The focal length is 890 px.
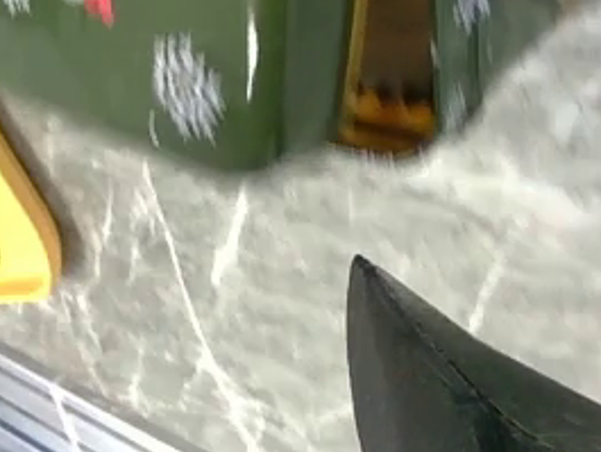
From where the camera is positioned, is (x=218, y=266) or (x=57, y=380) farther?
(x=57, y=380)

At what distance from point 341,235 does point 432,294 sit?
0.030m

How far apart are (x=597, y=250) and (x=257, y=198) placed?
9.9cm

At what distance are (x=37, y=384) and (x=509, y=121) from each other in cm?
32.5

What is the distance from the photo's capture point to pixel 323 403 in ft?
1.015

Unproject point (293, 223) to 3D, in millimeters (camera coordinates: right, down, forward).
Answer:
(-3, -1, 266)

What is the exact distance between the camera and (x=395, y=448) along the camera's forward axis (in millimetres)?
114

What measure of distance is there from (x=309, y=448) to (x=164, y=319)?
0.071 meters

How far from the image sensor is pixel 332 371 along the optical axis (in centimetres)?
29.6

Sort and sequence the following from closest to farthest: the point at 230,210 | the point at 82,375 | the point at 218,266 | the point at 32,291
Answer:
the point at 230,210, the point at 218,266, the point at 32,291, the point at 82,375

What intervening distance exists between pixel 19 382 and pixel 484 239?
317 mm

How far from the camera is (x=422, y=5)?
0.126m

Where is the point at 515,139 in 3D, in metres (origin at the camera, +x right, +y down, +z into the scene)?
(0.048, -0.020, 0.207)

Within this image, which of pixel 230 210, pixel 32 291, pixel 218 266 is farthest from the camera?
pixel 32 291

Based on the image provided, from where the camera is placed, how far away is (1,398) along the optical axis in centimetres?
49.5

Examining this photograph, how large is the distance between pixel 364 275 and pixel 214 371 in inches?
8.38

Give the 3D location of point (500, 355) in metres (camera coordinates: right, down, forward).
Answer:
(0.022, 0.014, 0.105)

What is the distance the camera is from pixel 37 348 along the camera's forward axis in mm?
427

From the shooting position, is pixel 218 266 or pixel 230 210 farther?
pixel 218 266

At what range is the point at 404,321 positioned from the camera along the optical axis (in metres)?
0.114

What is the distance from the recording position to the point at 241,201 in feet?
0.896

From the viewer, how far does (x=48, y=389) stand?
44.6cm

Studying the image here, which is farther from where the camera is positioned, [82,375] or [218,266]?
[82,375]
